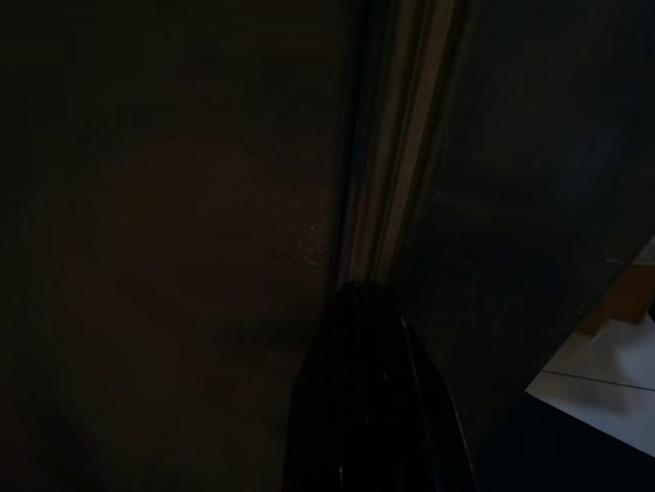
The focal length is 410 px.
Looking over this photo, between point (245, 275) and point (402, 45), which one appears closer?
point (402, 45)

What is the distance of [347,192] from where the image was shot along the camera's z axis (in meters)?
0.086

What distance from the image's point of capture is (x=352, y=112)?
0.077 meters

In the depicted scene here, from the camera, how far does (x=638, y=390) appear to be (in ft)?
2.838

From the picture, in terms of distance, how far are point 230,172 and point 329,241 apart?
0.091ft

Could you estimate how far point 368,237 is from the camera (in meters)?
0.089

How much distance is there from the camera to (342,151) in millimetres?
87

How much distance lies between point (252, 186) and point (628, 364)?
108.9 cm

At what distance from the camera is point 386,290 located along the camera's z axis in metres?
0.091

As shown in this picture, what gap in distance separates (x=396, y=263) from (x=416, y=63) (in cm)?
4.4

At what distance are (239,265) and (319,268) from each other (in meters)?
0.021

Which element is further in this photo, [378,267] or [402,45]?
[378,267]

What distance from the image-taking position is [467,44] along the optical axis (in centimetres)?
7.2

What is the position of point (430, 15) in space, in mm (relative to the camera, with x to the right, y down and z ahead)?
(17, -38, 67)

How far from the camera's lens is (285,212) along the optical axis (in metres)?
0.096

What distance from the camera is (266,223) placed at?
98 mm

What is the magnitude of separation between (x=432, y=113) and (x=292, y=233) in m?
0.043

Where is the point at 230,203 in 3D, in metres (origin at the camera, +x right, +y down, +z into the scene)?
(-0.023, -0.010, 0.096)

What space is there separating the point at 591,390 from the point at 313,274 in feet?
3.266

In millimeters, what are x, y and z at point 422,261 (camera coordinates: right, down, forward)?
(23, 4, 100)
